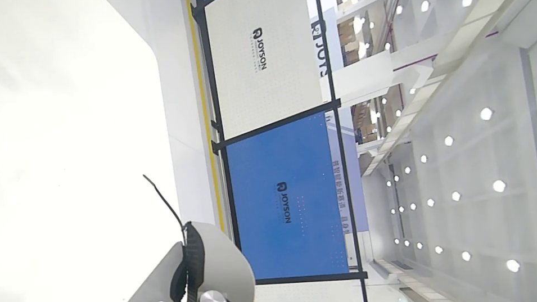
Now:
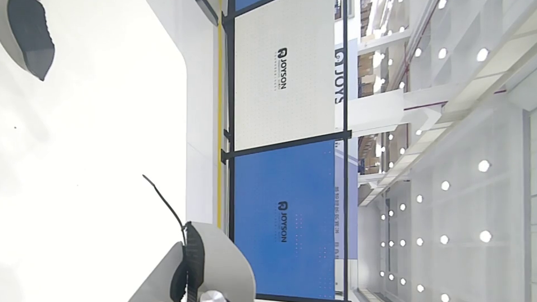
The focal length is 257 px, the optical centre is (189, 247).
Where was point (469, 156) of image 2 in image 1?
[469, 106]
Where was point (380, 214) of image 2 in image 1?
[385, 181]
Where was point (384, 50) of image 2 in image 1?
[363, 14]
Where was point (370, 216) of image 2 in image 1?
[376, 184]
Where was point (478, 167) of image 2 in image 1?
[481, 116]
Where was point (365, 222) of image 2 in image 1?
[371, 192]
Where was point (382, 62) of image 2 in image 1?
[363, 26]
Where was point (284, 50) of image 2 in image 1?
[259, 31]
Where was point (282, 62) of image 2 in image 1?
[259, 43]
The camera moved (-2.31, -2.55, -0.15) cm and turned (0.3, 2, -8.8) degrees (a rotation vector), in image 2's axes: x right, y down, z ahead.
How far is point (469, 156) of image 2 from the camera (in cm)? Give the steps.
In image 1: (469, 106)
Lens distortion: small
With the camera's turn undone = (469, 106) rotated by (-0.3, -2, 8.8) degrees = (467, 155)
Shift in x = 467 - 469 = -2 px, too small to triangulate
Estimated depth ≈ 455.8 cm
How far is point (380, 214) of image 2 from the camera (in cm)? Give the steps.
In image 1: (385, 181)
Lens distortion: small
With the camera's turn undone = (385, 181) rotated by (-0.3, -2, 8.8) degrees = (378, 213)
Shift in x = 378 - 380 = -2 px, too small to triangulate
Estimated depth ≈ 629.8 cm
